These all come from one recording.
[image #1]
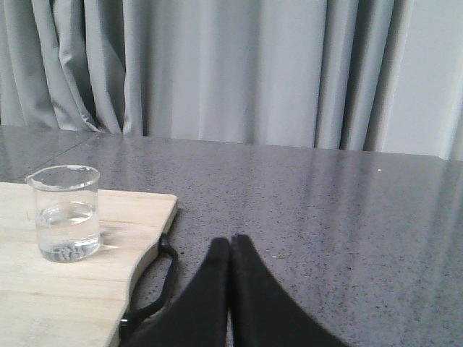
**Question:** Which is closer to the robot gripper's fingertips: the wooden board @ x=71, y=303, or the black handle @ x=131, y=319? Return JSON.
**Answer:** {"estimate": "black handle"}

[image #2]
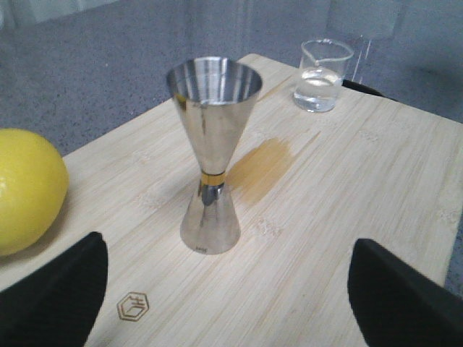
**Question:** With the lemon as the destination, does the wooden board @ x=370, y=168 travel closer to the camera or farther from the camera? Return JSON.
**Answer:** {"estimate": "closer"}

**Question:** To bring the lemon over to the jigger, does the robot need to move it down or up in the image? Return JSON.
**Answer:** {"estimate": "up"}

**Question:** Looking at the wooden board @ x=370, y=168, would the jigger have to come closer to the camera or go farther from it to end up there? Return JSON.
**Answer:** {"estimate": "farther"}

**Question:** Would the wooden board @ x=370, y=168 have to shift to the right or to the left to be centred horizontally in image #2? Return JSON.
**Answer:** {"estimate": "left"}

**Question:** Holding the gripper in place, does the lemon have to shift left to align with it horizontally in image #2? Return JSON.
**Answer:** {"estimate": false}

